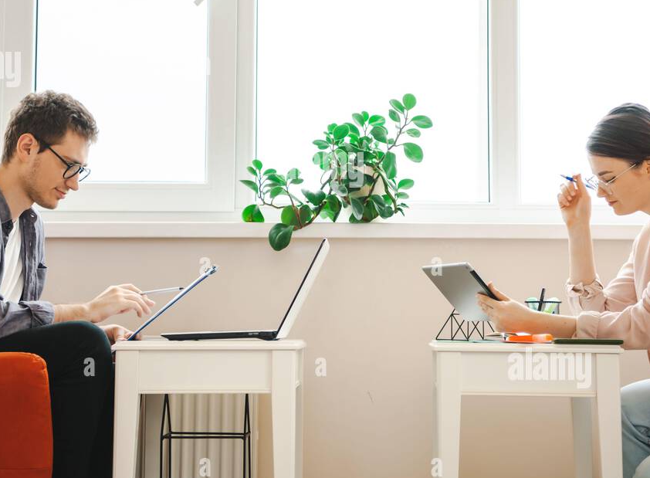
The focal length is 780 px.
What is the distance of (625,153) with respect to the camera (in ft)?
6.14

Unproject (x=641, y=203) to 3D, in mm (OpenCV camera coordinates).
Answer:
(770, -87, 1896)

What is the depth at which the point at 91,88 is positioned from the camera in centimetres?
253

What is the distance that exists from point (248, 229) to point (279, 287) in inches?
7.8

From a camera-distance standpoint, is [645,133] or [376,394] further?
[376,394]

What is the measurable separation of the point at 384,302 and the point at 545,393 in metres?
0.69

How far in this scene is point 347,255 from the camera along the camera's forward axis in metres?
2.38

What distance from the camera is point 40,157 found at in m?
1.89

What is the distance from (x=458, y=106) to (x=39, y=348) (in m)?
1.54

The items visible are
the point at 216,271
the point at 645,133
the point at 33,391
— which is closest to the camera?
the point at 33,391

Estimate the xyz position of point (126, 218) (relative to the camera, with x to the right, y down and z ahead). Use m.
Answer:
(-0.64, -0.06, 2.50)

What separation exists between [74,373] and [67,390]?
0.04 meters

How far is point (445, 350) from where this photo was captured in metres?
1.81

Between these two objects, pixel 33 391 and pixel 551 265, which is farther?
pixel 551 265

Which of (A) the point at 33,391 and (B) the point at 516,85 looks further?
(B) the point at 516,85

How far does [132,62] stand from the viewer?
2.54m

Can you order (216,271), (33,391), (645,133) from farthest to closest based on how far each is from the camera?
(216,271) > (645,133) > (33,391)

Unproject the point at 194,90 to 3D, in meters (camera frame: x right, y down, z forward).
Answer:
(-0.43, -0.49, 2.53)

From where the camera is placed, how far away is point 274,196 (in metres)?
2.41

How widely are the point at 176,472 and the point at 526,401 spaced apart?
3.45ft

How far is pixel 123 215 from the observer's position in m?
2.50

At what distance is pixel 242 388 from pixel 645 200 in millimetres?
1063

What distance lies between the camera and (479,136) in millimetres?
2577
